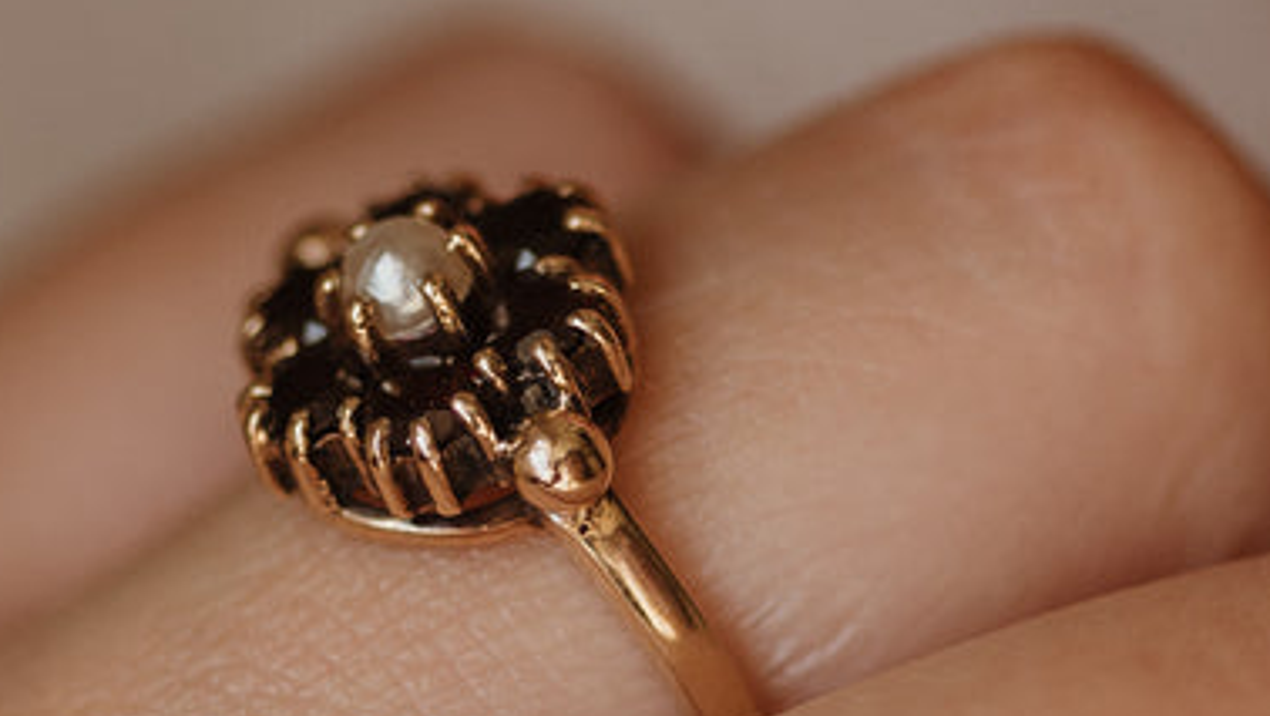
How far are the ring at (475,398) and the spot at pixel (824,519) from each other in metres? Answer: That's roughly 0.009 meters.
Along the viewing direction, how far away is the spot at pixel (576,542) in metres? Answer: 0.121 meters or so.
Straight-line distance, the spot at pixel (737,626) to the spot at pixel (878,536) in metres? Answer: They're about 0.004 meters apart.
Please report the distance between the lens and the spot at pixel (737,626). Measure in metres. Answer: The camera is 0.121 meters from the spot at pixel (737,626).
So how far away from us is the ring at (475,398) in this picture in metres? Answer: I'd estimate 0.122 meters.
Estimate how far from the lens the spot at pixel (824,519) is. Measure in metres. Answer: It's about 0.121 meters away.
